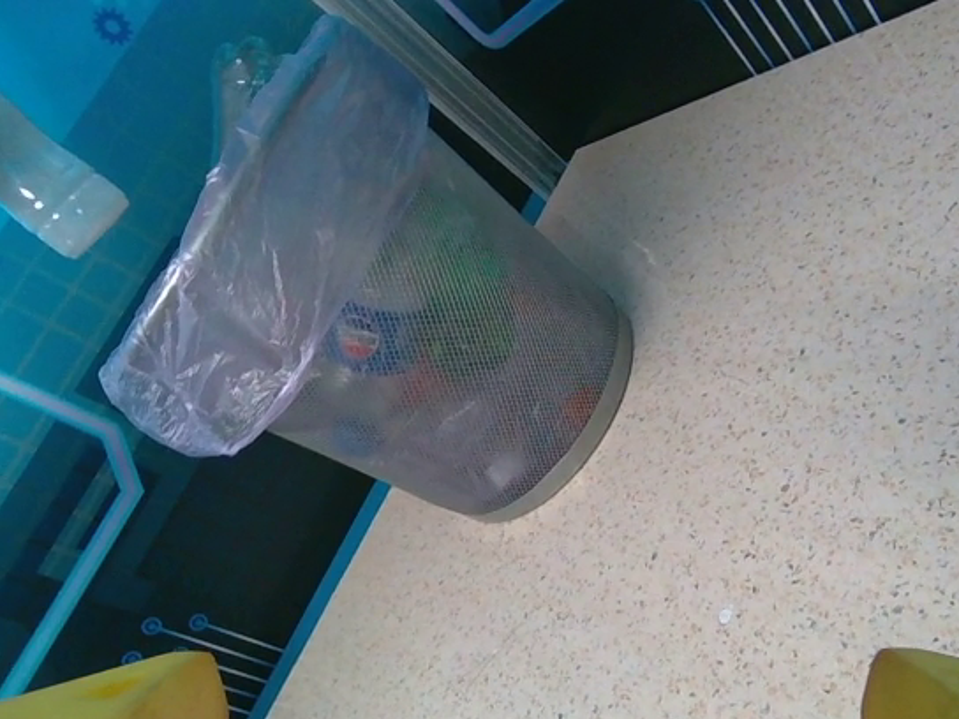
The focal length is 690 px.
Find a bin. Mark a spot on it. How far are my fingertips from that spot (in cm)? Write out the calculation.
Where the fingertips would meet: pixel (541, 686), depth ≈ 9.3 cm
Bin: pixel (441, 379), depth ≈ 42.7 cm
Forward = object depth - fingertip depth = 42.7 - 9.3 = 33.4 cm
Right of the fingertips ≈ -5.7 cm
Down from the fingertips ≈ -6.6 cm
Total distance = √(forward² + right² + down²) = √(33.4² + (-5.7)² + (-6.6)²) = 34.5 cm
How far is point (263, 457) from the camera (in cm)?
72.2
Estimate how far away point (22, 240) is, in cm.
59.9
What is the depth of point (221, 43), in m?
0.663
